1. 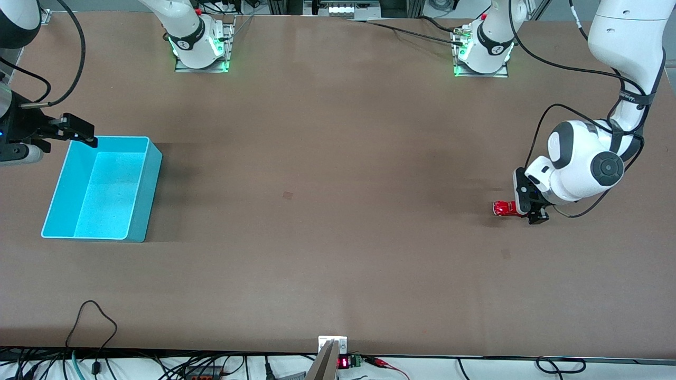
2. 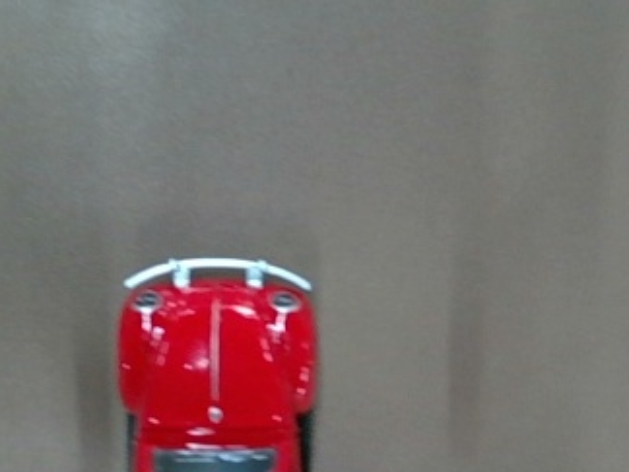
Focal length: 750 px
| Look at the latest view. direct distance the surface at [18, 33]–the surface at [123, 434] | 3.9 inches |
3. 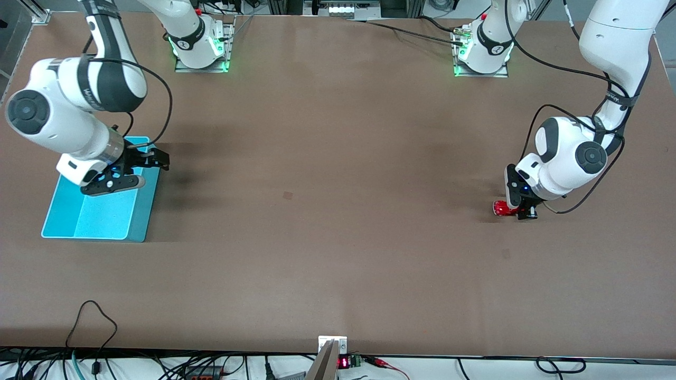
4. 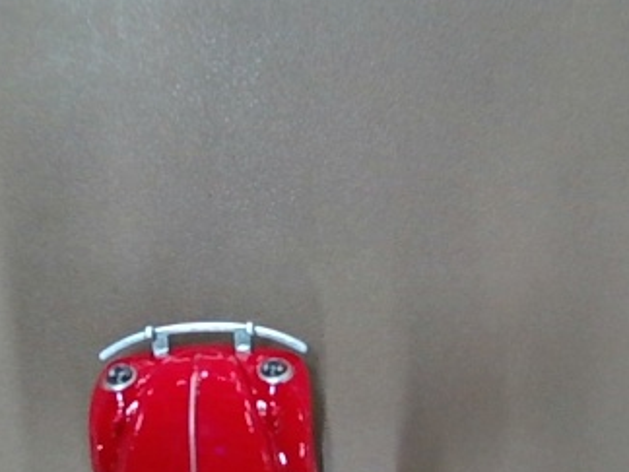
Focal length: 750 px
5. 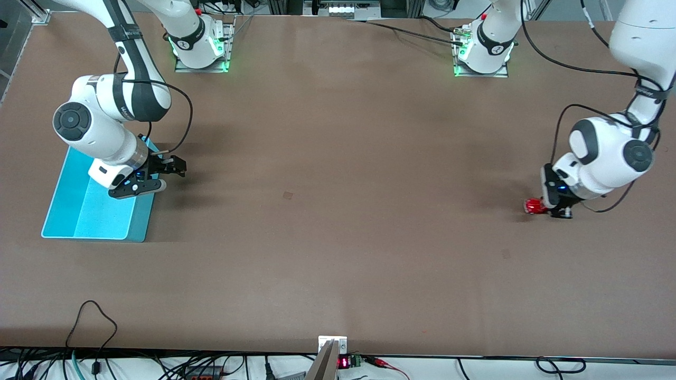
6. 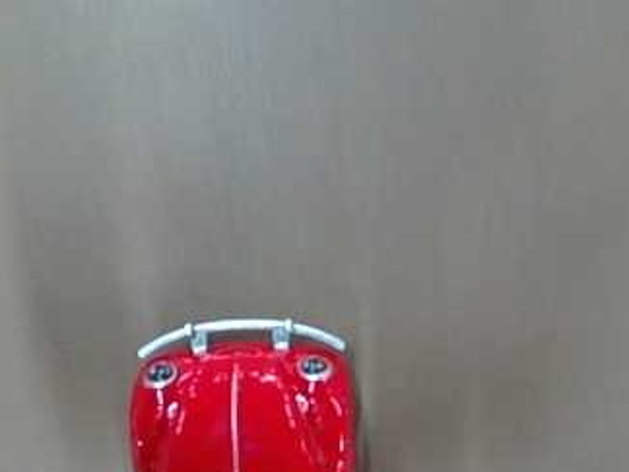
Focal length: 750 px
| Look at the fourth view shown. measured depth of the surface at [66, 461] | 6.2 inches |
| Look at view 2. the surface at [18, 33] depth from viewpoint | 7.0 inches |
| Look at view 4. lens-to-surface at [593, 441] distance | 6.3 inches |
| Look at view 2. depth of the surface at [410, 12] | 7.4 inches |
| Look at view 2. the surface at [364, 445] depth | 7.4 inches |
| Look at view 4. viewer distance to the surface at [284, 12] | 6.3 inches |
